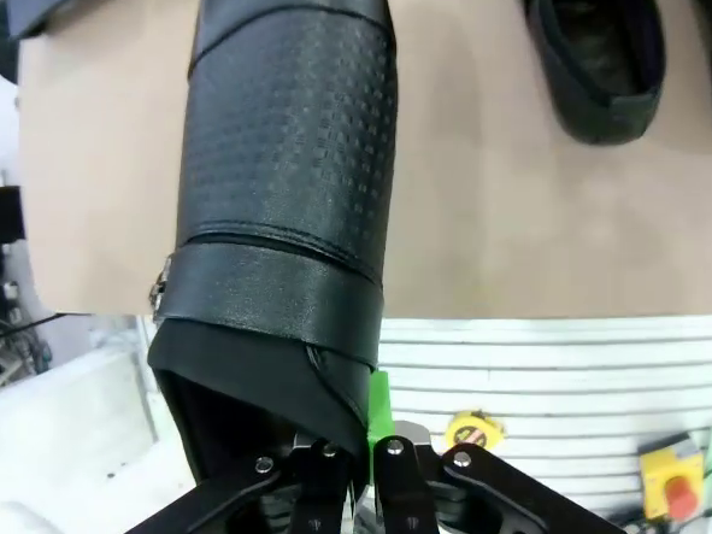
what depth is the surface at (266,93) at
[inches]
4.1
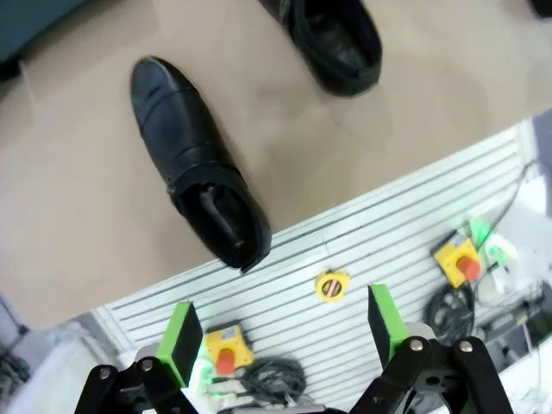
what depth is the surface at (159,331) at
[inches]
24.0
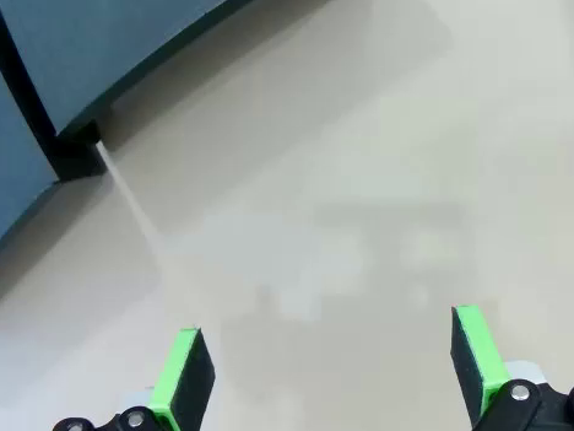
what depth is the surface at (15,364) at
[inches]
11.6
